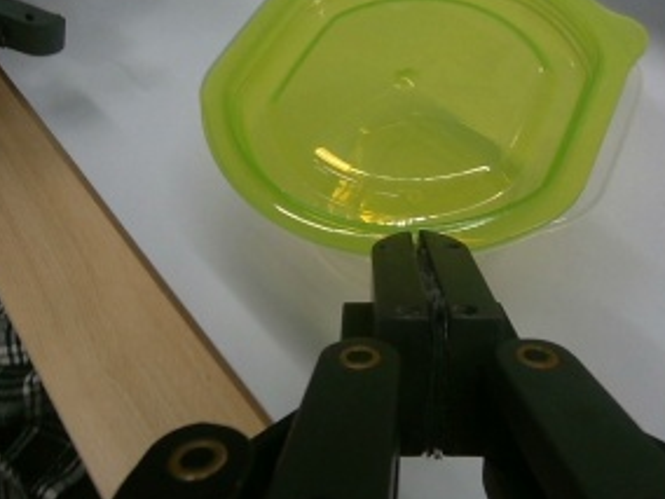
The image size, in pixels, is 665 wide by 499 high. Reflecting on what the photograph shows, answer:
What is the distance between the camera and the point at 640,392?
14.2 cm

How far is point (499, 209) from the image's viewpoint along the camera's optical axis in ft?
0.546

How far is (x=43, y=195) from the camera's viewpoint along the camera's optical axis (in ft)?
0.767

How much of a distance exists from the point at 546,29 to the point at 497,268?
10.0cm

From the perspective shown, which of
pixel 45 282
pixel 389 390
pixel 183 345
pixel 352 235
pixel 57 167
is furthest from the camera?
pixel 57 167

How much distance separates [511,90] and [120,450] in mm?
189

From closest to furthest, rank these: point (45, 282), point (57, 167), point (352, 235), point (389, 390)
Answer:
point (389, 390), point (352, 235), point (45, 282), point (57, 167)

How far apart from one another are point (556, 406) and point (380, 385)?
2.2 centimetres

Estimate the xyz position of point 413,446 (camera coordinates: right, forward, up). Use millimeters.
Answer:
(13, 80, -31)

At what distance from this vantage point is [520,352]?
73mm

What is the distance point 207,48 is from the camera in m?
0.243

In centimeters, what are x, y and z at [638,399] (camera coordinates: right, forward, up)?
(9.0, 14.2, -4.4)

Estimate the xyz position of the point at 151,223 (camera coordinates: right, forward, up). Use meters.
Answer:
(-0.071, 0.206, 0.010)

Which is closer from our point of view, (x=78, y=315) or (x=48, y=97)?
(x=78, y=315)

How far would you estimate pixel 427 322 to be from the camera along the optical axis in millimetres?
80

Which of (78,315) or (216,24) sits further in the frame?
(216,24)

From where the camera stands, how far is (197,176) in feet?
0.694

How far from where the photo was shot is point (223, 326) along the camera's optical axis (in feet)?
0.591

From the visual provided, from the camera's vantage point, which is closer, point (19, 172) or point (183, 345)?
point (183, 345)

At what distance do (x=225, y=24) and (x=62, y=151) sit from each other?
9.5 centimetres

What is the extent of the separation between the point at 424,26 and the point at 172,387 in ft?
0.552

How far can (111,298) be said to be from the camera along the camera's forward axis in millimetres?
201

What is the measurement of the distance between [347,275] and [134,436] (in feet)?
0.294
